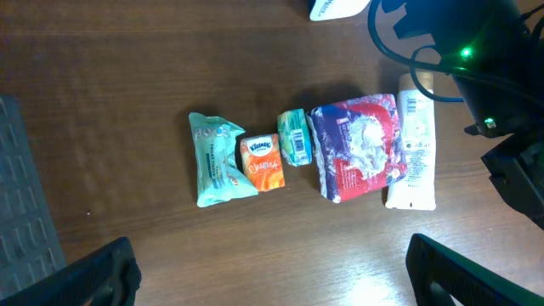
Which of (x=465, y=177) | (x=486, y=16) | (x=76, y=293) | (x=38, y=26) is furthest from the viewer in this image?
(x=465, y=177)

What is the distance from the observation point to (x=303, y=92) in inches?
16.47

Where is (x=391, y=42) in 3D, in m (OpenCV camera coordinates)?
(0.193, -0.181, 0.447)

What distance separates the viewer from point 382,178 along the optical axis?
38.6cm

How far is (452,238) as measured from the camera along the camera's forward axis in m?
0.48

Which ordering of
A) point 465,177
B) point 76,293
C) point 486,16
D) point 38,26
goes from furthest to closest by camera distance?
point 465,177 > point 38,26 > point 486,16 > point 76,293

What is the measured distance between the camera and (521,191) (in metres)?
0.22

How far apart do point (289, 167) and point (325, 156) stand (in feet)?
0.21

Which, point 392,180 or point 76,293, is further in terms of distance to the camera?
point 392,180

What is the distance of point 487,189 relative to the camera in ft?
1.62

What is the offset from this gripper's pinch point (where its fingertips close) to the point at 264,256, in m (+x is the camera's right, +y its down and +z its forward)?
(-0.011, 0.120, 0.317)

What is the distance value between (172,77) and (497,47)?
0.35 metres

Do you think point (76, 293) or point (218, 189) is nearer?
point (76, 293)

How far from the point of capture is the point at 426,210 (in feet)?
1.54

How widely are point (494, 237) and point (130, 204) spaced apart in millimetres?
620

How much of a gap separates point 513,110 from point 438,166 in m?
0.28

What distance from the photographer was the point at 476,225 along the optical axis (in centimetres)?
49.3

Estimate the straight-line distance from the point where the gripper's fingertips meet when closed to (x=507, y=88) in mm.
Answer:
226

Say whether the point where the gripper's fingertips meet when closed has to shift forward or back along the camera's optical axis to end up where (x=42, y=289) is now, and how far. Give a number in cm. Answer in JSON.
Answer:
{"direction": "back", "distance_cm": 3.4}

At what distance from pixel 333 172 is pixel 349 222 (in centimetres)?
11.6

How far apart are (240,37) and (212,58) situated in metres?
0.05

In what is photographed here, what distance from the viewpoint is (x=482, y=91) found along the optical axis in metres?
0.22

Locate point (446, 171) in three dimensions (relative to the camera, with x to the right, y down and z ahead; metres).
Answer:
(0.302, 0.031, 0.476)

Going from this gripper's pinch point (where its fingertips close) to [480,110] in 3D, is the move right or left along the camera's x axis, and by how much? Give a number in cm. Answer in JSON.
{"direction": "right", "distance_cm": 17.3}

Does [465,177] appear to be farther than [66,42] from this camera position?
Yes

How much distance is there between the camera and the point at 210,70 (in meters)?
0.39

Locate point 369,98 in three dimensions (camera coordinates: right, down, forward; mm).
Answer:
(135, -77, 386)
